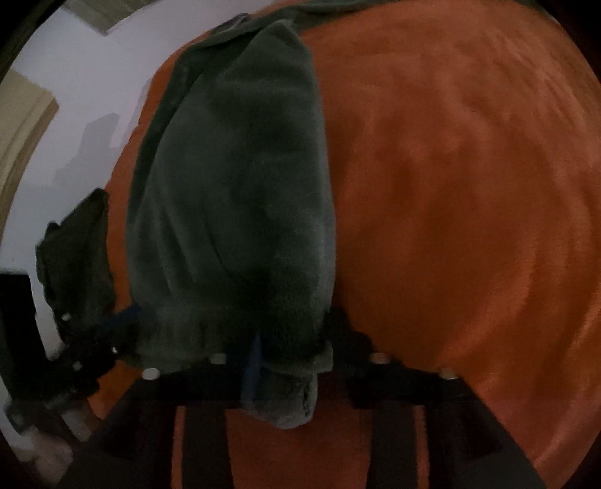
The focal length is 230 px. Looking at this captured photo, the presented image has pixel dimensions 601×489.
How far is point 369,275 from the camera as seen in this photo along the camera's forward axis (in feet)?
0.408

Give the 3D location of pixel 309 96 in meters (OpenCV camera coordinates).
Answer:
(0.007, -0.135, 0.164)

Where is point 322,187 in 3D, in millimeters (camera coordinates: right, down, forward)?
(14, -44, 147)

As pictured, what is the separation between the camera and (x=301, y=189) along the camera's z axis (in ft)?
0.482

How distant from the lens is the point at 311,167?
0.493ft

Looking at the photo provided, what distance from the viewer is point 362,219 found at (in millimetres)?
132

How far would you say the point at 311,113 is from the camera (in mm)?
160

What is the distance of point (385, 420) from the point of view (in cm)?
5.6

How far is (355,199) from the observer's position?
0.135 m

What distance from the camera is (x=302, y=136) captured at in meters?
0.157

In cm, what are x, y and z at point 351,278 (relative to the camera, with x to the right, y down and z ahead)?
(2.8, 1.3, 12.6)

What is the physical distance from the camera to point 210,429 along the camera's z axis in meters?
0.051
